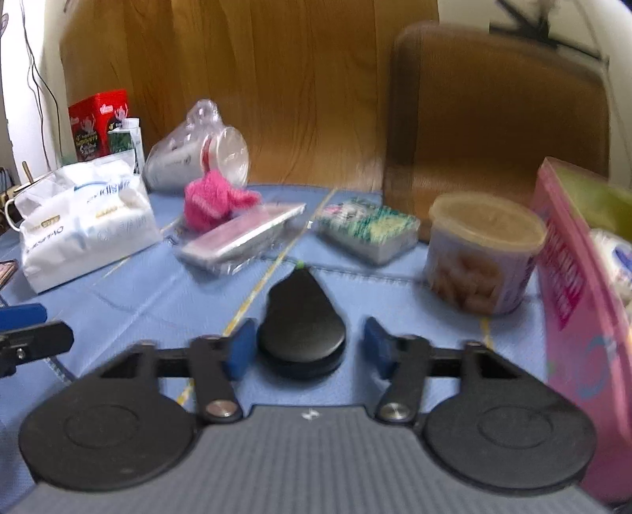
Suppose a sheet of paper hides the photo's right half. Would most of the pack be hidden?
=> no
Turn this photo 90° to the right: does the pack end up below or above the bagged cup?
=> above
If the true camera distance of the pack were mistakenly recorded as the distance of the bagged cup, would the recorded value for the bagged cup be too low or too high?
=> too low
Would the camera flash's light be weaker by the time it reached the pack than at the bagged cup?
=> no
